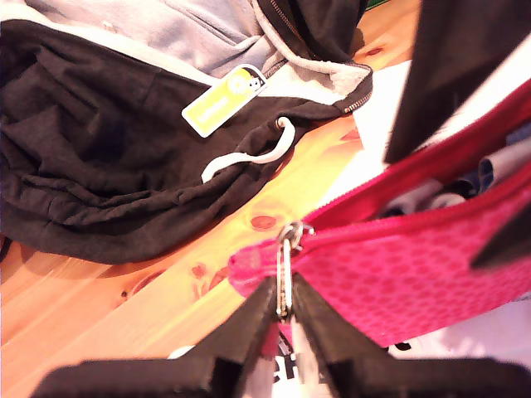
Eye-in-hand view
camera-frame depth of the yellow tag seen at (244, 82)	41.5 cm
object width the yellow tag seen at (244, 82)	3.4 cm
